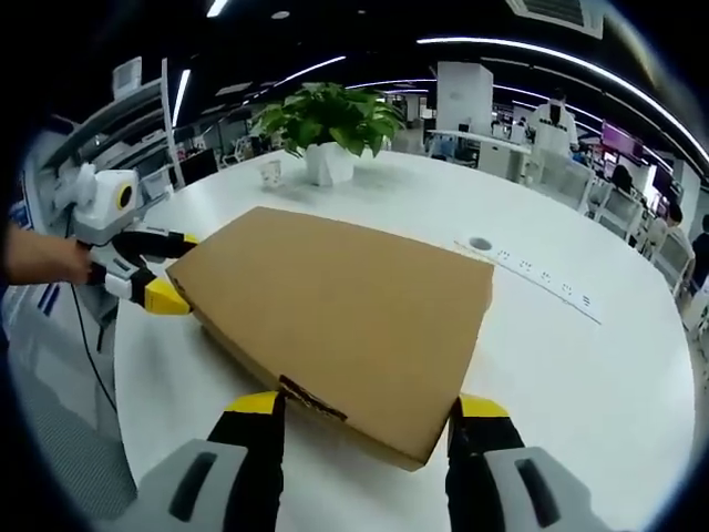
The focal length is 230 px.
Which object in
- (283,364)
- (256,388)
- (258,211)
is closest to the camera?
(283,364)

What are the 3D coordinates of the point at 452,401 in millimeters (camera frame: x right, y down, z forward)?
(39, 51, 89)

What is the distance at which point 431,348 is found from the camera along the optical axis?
0.359 feet

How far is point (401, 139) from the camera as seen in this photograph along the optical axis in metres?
4.788

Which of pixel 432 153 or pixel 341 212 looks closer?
pixel 341 212

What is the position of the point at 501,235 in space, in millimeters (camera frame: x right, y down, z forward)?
(260, -96, 383)

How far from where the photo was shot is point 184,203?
733 millimetres

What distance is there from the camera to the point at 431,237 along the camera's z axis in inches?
14.80

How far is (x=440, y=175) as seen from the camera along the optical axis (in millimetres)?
680

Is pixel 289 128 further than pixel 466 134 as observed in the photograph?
No

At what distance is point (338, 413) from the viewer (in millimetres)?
89

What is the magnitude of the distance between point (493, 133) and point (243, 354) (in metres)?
5.764

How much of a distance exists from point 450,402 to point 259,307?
0.394 ft

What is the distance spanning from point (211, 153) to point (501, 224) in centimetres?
282.9

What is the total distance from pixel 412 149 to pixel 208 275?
5322 mm

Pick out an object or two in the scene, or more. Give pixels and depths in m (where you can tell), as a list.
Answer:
- box (343, 316): 0.128 m
- white pot (330, 165): 0.567 m
- round white counter (576, 366)

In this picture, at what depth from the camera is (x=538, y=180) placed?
1326mm

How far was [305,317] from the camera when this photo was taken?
5.05 inches
